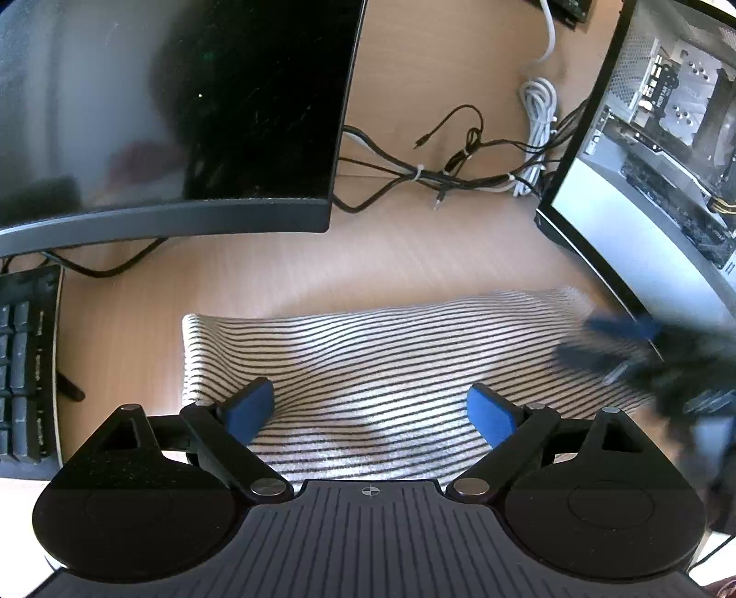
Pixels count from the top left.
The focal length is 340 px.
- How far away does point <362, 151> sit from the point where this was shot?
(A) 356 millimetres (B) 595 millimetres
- (A) 356 millimetres
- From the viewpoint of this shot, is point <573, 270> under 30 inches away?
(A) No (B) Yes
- (B) Yes
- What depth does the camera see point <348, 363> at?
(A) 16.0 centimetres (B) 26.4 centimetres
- (A) 16.0 centimetres
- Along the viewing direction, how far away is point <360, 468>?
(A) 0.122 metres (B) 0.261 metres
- (A) 0.122 metres
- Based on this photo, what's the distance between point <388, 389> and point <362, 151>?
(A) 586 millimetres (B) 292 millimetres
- (B) 292 millimetres
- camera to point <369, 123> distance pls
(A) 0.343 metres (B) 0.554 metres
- (A) 0.343 metres
